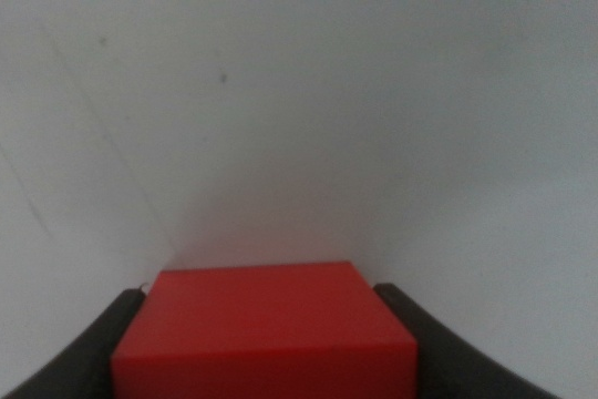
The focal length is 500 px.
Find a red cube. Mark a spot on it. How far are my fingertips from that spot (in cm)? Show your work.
Where the fingertips would meet: at (264, 322), depth ≈ 11.9 cm
Red cube: at (261, 331), depth ≈ 9.3 cm
Ahead = object depth - fingertip depth = 9.3 - 11.9 = -2.6 cm
Right of the fingertips ≈ -0.1 cm
Down from the fingertips ≈ -0.5 cm
Distance = sqrt(ahead^2 + right^2 + down^2) = sqrt((-2.6)^2 + (-0.1)^2 + (-0.5)^2) = 2.6 cm
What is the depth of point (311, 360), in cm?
8.7
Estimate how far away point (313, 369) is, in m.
0.088
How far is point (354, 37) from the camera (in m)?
0.123
